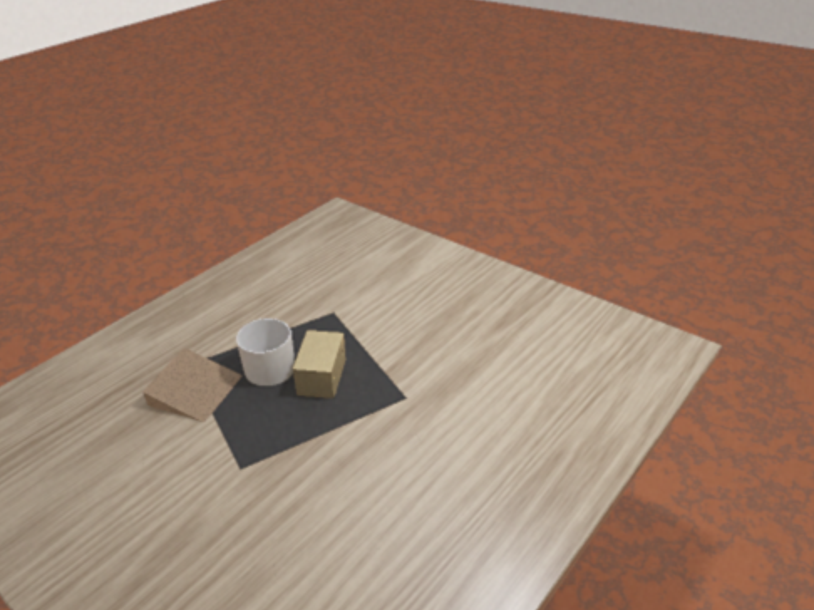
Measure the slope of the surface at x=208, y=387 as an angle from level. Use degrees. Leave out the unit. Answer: 16
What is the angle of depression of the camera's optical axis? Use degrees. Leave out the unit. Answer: 37
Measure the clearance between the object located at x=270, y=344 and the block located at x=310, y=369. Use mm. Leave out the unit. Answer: 18
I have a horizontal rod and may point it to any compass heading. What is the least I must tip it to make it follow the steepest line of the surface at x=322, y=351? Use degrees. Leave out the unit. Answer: 0
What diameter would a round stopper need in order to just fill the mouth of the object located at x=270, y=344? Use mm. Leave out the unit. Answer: 81
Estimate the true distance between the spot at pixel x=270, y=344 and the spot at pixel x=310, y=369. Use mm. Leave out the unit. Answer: 137
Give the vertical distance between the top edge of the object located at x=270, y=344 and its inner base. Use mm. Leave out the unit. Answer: 67
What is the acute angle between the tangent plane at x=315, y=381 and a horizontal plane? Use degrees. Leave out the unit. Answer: 90
